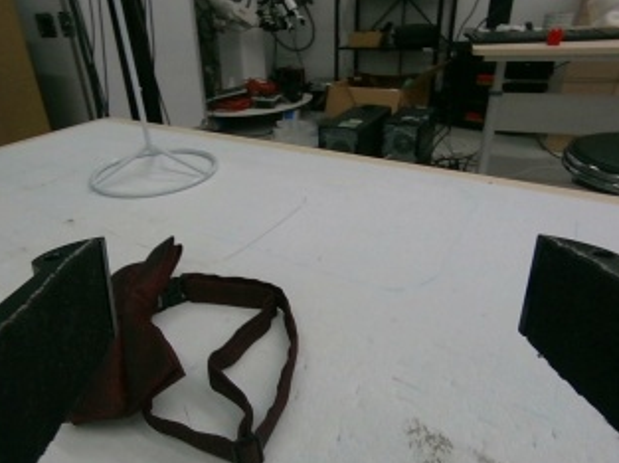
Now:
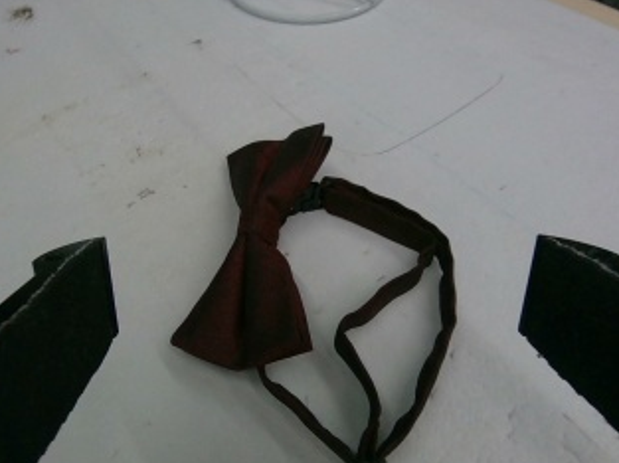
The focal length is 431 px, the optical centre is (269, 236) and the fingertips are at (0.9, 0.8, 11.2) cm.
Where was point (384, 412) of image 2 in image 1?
[256, 409]
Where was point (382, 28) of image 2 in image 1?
[217, 188]
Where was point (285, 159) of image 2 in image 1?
[147, 266]
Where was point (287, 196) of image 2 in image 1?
[152, 288]
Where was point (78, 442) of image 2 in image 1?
out of view
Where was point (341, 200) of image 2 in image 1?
[198, 288]
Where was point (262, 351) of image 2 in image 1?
[143, 387]
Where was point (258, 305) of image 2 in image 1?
[135, 358]
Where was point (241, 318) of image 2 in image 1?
[123, 378]
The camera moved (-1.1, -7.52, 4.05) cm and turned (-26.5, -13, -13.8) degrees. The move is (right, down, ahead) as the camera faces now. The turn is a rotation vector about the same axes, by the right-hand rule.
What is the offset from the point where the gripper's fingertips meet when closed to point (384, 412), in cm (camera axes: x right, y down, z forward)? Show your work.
Match in image 1: (256, 409)
Lens distortion: small
Corrected for the turn = (256, 409) rotated by (26.5, 13, 13.8) degrees = (338, 207)
Shift in y = 207 - 412 = -205 px
Pixels from centre = 207 - 236 = -29 px
Depth = (focal length * move down - pixels from centre * move ahead) / shift = (431 * (-7.52) - (-29) * 4.05) / (-205) = (-3241.12 - (-117.45)) / (-205) = -3123.67 / (-205) = 15.2 cm
Right of the camera = (x - centre x) * depth / focal length = (384 - 269) * 15.2 / 431 = 4.1 cm
Down from the camera = (y - centre y) * depth / focal length = (412 - 236) * 15.2 / 431 = 6.2 cm
Offset = (right, down, depth) - fingertips = (4.1, 6.2, 15.2) - (0.9, 0.8, 11.2) = (3.2, 5.4, 4.0) cm
Between the fingers? no
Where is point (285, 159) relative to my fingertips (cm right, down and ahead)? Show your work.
Match in image 1: (147, 266)
Lens distortion: small
Corrected for the turn = (147, 266) rotated by (26.5, 13, 13.8) degrees = (264, 41)
Shift in y = 41 - 159 = -118 px
Pixels from centre = 41 - 236 = -195 px
Depth = (focal length * move down - pixels from centre * move ahead) / shift = (431 * (-7.52) - (-195) * 4.05) / (-118) = (-3241.12 - (-789.75)) / (-118) = -2451.37 / (-118) = 20.8 cm
Right of the camera = (x - centre x) * depth / focal length = (285 - 269) * 20.8 / 431 = 0.8 cm
Down from the camera = (y - centre y) * depth / focal length = (159 - 236) * 20.8 / 431 = -3.7 cm
Offset = (right, down, depth) - fingertips = (0.8, -3.7, 20.8) - (0.9, 0.8, 11.2) = (-0.1, -4.5, 9.6) cm
Between the fingers? no
